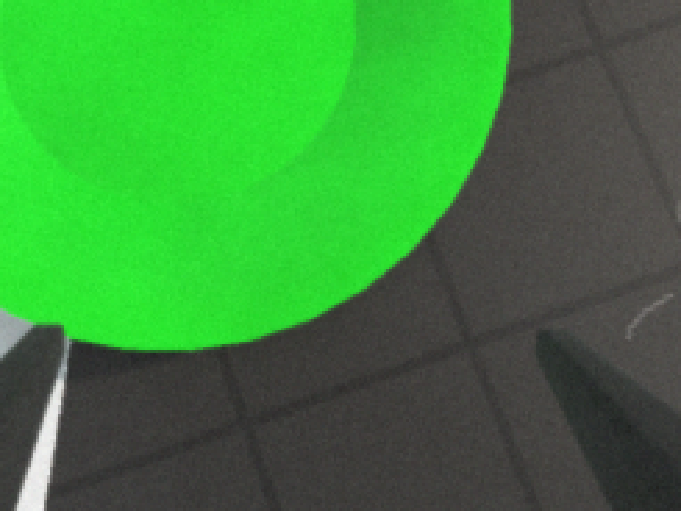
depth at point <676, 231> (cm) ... 24.6
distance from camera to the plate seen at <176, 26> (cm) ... 23.9
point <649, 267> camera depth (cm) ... 24.5
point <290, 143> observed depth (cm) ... 23.8
